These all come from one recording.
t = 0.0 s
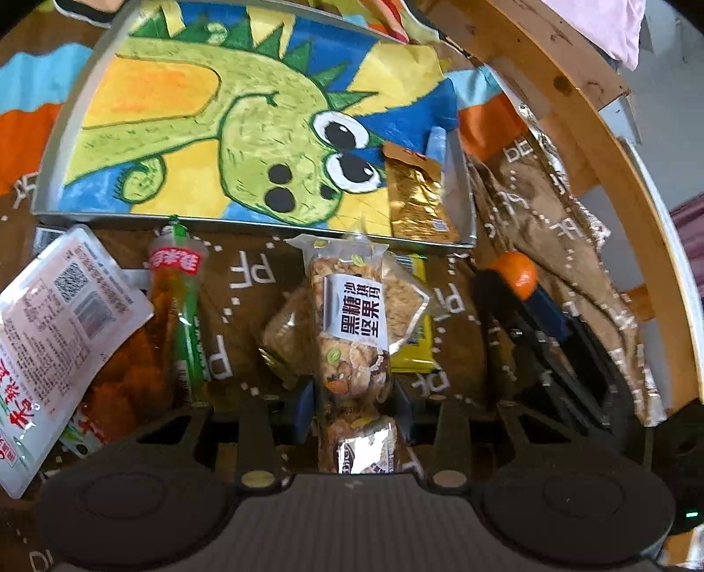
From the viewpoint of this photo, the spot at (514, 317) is 15.8 centimeters away.
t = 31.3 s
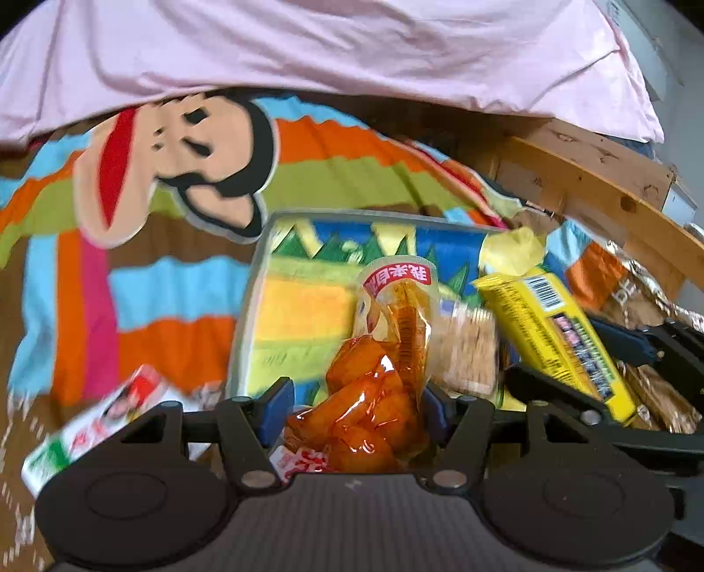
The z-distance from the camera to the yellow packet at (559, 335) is 13.4 centimeters.
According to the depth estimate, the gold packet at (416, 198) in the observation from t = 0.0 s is 28.2 centimeters from the camera.
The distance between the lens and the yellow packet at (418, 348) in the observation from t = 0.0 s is 22.6 centimeters.
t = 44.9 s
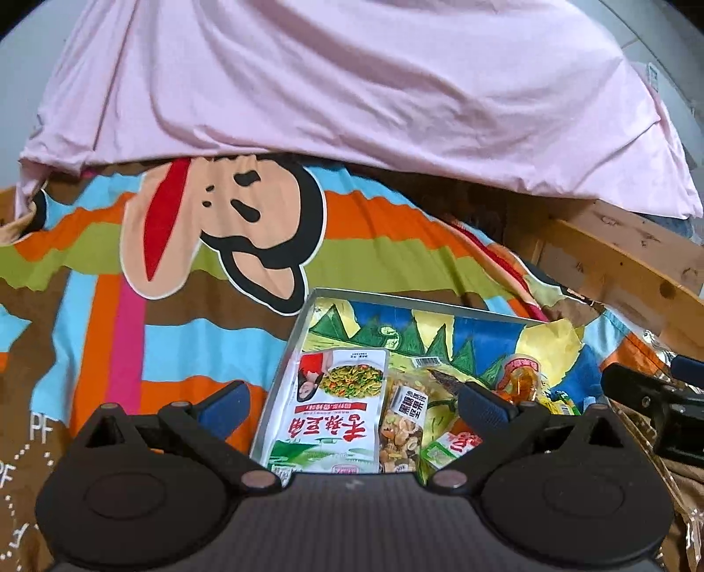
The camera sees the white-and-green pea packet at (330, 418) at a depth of 26.3 centimeters.
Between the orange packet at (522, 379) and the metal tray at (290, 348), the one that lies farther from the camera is the metal tray.
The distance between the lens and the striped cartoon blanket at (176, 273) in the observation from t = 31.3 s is 28.9 centimeters.
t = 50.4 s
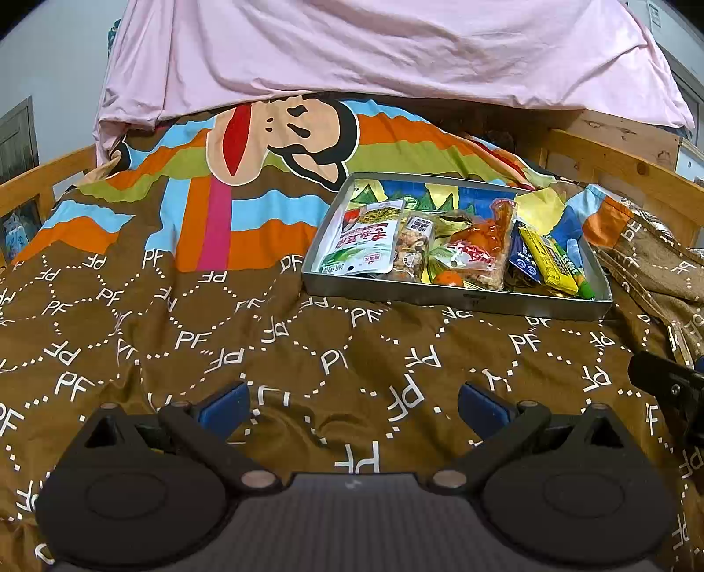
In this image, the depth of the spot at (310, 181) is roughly 48.8 centimeters.
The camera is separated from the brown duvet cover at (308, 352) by 27.6 centimeters.
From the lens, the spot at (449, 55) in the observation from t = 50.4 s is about 51.2 centimeters away.
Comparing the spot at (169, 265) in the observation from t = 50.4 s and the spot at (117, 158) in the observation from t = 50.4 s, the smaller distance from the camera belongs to the spot at (169, 265) in the observation from t = 50.4 s.
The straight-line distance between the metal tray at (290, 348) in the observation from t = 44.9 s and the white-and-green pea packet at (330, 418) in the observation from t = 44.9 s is 9.0 centimeters.
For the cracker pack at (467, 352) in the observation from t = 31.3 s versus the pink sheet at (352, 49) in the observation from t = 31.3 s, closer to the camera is the cracker pack.
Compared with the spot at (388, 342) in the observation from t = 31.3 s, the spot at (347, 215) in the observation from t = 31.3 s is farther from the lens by 23.7 centimeters.
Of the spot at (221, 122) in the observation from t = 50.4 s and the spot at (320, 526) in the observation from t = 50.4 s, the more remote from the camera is the spot at (221, 122) in the observation from t = 50.4 s.
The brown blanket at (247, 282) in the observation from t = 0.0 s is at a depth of 20.3 centimeters.
